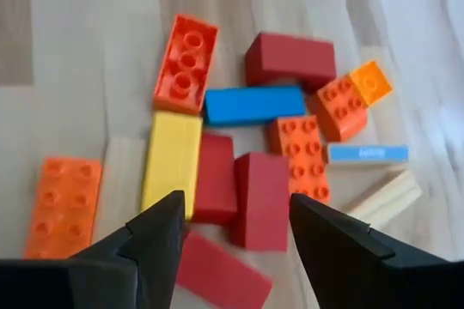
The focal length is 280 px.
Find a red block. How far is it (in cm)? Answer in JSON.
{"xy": [216, 209], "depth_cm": 17.1}
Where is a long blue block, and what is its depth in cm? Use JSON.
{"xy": [239, 106], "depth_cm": 19.7}
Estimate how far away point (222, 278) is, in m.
0.158
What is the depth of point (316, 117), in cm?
22.1
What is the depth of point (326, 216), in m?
0.082
